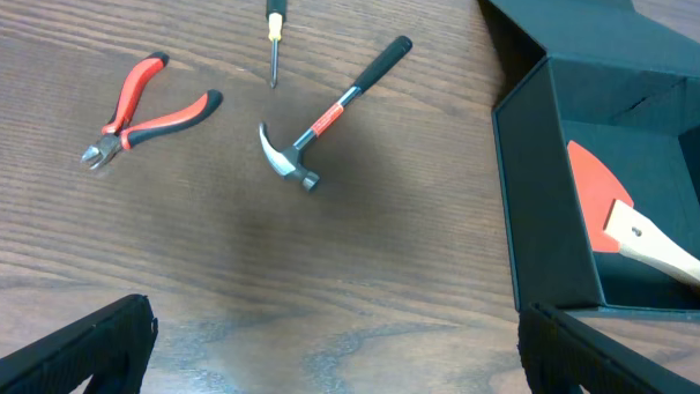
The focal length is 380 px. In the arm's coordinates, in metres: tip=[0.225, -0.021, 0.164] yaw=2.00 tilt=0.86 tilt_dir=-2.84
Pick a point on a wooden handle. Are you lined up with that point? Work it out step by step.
Wooden handle: pixel (648, 245)
Spot straight below the gripper: (296, 333)
Gap right in the picture ≈ 0.279 m
Gap up in the picture ≈ 0.069 m
Picture right, in the arm's axes = (cos(yaw), sin(yaw)) = (cos(2.00), sin(2.00)) = (-0.416, 0.909)
Picture up, in the arm's axes = (-sin(yaw), cos(yaw)) = (-0.909, -0.416)
Move = gap right * picture right + gap up * picture up = 0.279 * (-0.416, 0.909) + 0.069 * (-0.909, -0.416) = (-0.179, 0.225) m
Goal = tip + move = (0.225, -0.021) + (-0.179, 0.225) = (0.046, 0.204) m
Length of the move = sqrt((-0.179)^2 + 0.225^2) = 0.288 m
Lined up (within 0.02 m)? 0.288 >= 0.02, so no
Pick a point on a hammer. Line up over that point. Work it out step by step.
Hammer: pixel (285, 161)
Spot straight below the gripper: (296, 333)
Gap right in the picture ≈ -0.016 m
Gap up in the picture ≈ 0.123 m
Picture right, in the arm's axes = (cos(yaw), sin(yaw)) = (cos(2.00), sin(2.00)) = (-0.416, 0.909)
Picture up, in the arm's axes = (-sin(yaw), cos(yaw)) = (-0.909, -0.416)
Move = gap right * picture right + gap up * picture up = -0.016 * (-0.416, 0.909) + 0.123 * (-0.909, -0.416) = (-0.105, -0.066) m
Goal = tip + move = (0.225, -0.021) + (-0.105, -0.066) = (0.120, -0.087) m
Length of the move = sqrt((-0.105)^2 + (-0.066)^2) = 0.124 m
Lined up already (within 0.02 m)? 0.124 >= 0.02, so no
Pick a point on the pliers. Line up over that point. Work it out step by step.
Pliers: pixel (121, 138)
Spot straight below the gripper: (296, 333)
Gap right in the picture ≈ -0.137 m
Gap up in the picture ≈ 0.132 m
Picture right, in the arm's axes = (cos(yaw), sin(yaw)) = (cos(2.00), sin(2.00)) = (-0.416, 0.909)
Picture up, in the arm's axes = (-sin(yaw), cos(yaw)) = (-0.909, -0.416)
Move = gap right * picture right + gap up * picture up = -0.137 * (-0.416, 0.909) + 0.132 * (-0.909, -0.416) = (-0.063, -0.179) m
Goal = tip + move = (0.225, -0.021) + (-0.063, -0.179) = (0.162, -0.200) m
Length of the move = sqrt((-0.063)^2 + (-0.179)^2) = 0.190 m
Lined up already (within 0.02 m)? 0.190 >= 0.02, so no
